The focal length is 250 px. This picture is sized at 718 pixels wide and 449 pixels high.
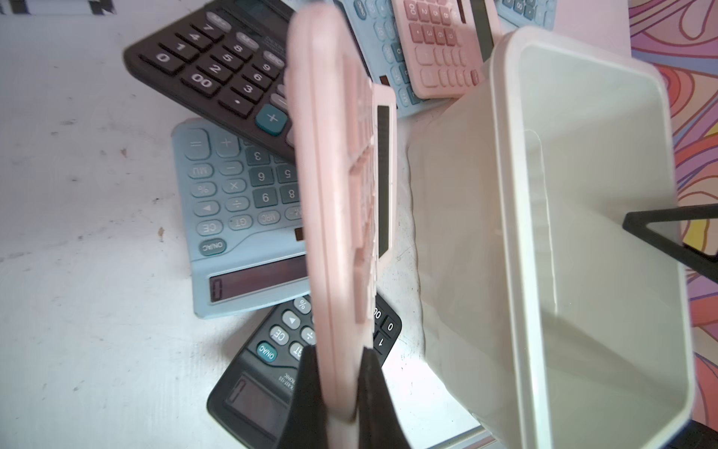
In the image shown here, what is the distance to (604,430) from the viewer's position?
0.21 meters

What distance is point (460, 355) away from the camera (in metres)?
0.22

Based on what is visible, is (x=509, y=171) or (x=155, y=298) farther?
(x=155, y=298)

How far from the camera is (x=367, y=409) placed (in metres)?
0.07

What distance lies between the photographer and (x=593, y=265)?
285 millimetres

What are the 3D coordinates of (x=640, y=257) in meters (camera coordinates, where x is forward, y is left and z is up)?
(0.247, -0.276, -0.034)

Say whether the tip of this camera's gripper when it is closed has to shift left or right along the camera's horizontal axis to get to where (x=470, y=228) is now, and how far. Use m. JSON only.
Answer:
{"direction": "right", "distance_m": 0.085}

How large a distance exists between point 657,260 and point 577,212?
3.11 inches

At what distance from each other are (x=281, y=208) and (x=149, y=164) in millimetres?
104

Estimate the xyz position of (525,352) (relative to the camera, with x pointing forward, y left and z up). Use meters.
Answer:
(0.151, -0.099, -0.074)

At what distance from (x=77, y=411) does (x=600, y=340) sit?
47.7 cm

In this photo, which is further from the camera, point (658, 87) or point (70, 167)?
point (658, 87)

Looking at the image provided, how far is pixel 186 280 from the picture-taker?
0.20 meters

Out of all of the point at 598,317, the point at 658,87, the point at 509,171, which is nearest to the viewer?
the point at 509,171

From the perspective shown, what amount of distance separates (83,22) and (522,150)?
31.7 cm

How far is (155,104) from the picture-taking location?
0.20 m

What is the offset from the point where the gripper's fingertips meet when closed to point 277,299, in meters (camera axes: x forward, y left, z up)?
(0.091, 0.062, -0.005)

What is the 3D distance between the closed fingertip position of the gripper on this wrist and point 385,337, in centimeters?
16.8

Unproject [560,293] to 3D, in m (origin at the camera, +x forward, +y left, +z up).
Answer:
(0.321, -0.256, -0.087)

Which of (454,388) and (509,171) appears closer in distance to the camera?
(509,171)

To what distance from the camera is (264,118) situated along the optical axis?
6.69 inches

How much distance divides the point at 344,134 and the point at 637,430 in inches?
13.10

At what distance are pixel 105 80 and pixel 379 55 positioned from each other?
0.23m

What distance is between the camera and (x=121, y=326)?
7.30 inches

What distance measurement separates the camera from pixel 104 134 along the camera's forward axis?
0.611 feet

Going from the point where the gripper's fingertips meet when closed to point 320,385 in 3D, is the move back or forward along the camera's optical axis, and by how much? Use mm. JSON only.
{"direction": "back", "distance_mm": 23}

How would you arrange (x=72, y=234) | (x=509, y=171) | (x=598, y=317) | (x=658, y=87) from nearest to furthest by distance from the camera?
(x=509, y=171) → (x=72, y=234) → (x=658, y=87) → (x=598, y=317)
